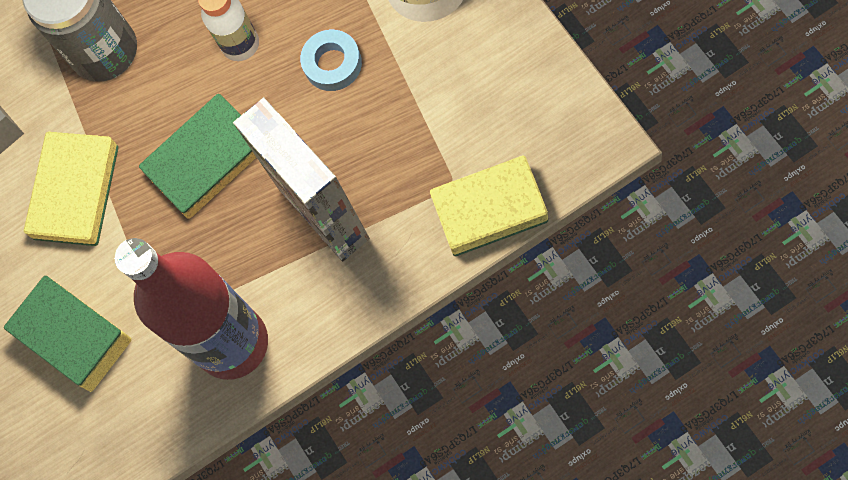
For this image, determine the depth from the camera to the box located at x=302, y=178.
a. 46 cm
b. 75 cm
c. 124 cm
c
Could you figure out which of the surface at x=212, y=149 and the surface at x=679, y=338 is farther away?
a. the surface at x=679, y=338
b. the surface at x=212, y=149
a
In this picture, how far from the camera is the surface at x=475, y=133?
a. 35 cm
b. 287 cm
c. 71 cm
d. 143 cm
d
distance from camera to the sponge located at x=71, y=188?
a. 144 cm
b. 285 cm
a
